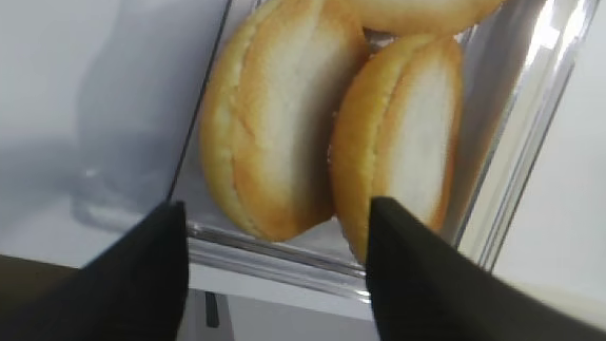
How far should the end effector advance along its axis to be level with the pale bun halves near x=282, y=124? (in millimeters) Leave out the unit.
61
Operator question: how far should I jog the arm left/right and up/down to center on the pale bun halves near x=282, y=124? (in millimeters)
right 3 / up 11
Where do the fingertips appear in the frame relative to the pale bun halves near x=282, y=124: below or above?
below
